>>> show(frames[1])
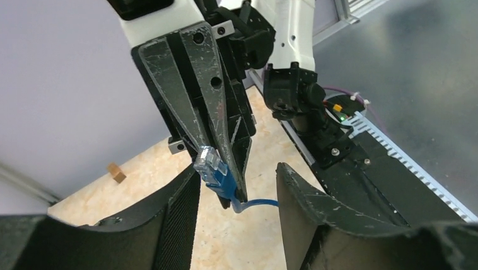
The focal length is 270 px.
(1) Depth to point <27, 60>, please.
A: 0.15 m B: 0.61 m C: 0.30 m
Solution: B: 0.61 m
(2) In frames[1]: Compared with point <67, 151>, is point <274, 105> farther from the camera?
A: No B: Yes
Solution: A: No
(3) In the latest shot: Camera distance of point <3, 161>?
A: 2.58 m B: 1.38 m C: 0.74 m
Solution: C: 0.74 m
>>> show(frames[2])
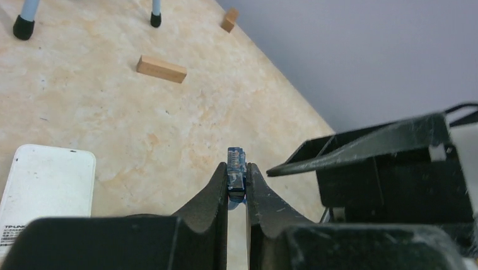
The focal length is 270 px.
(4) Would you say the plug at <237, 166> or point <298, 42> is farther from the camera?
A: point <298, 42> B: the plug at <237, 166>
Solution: A: point <298, 42>
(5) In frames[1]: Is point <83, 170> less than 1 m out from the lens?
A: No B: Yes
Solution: B: Yes
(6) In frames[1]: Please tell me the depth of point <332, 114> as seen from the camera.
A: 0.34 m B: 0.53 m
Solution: B: 0.53 m
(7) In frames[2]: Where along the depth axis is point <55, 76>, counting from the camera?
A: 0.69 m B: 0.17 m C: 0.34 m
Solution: C: 0.34 m
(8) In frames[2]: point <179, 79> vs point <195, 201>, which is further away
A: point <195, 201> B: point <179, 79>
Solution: B: point <179, 79>
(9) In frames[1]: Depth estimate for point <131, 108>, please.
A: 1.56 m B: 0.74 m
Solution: B: 0.74 m
